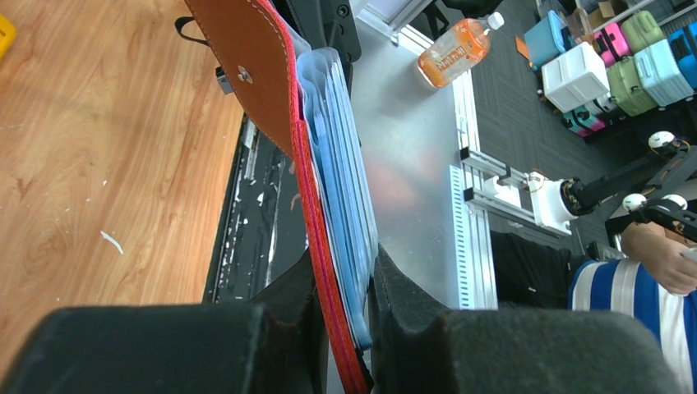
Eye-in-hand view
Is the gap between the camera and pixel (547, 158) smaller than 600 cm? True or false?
True.

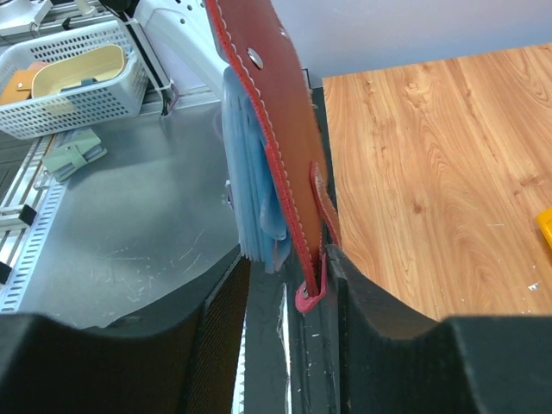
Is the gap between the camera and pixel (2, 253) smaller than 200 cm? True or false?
True.

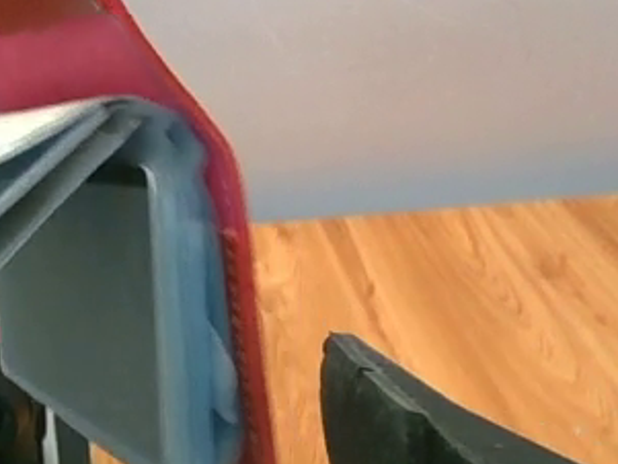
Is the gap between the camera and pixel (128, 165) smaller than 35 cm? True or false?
True.

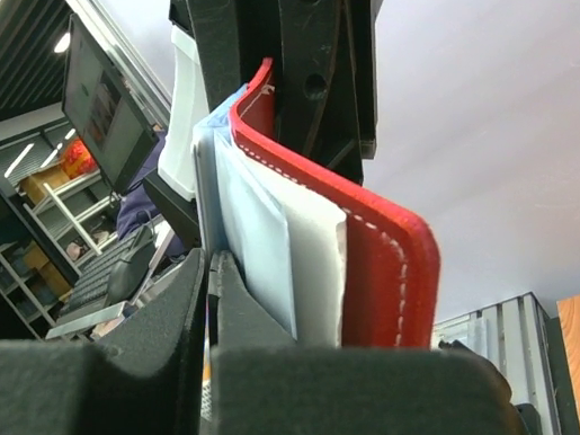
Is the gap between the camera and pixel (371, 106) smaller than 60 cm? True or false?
True.

